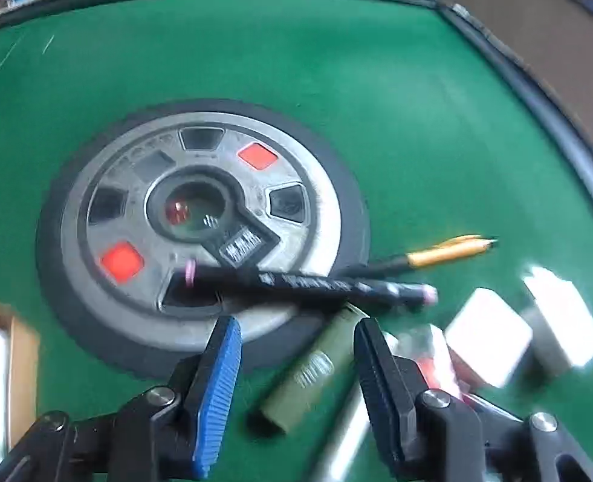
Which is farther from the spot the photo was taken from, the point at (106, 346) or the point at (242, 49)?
The point at (242, 49)
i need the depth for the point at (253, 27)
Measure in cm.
35.9 cm
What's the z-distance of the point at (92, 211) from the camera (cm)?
20.8 cm
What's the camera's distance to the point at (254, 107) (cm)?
27.8 cm
